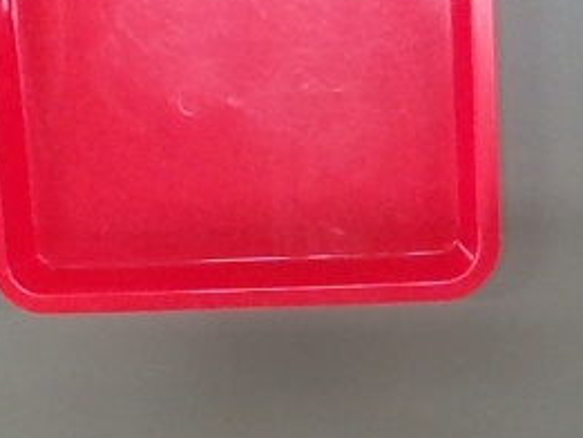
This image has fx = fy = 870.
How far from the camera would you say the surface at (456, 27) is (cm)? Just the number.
53.8
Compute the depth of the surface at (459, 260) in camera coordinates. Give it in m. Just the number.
0.554
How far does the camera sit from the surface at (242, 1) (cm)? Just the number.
55.0
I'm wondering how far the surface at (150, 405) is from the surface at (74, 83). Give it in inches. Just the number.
8.9
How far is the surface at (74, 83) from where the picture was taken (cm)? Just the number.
57.1
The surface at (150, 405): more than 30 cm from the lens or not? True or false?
true
